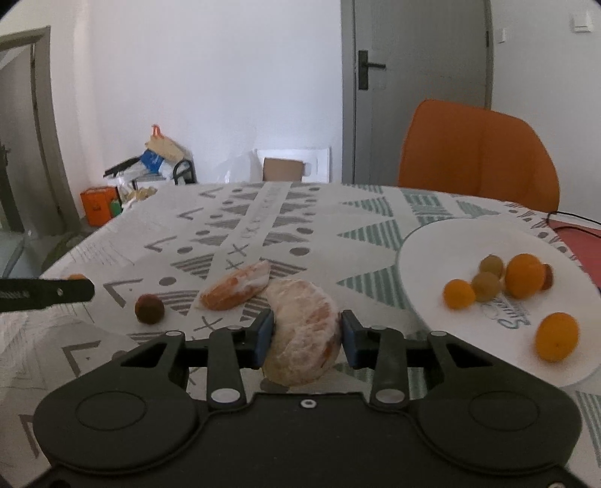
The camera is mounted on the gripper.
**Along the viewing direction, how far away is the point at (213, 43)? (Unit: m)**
Around 1.333 meters.

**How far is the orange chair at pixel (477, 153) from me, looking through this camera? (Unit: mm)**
It's about 617 millimeters away.

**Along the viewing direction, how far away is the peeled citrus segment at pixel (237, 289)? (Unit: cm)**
22.5 centimeters or so.

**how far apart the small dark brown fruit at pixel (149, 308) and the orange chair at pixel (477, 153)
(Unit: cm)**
It's about 77.1 centimeters.

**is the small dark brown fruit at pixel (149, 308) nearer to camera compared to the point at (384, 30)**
yes

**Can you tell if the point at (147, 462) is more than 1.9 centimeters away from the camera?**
yes

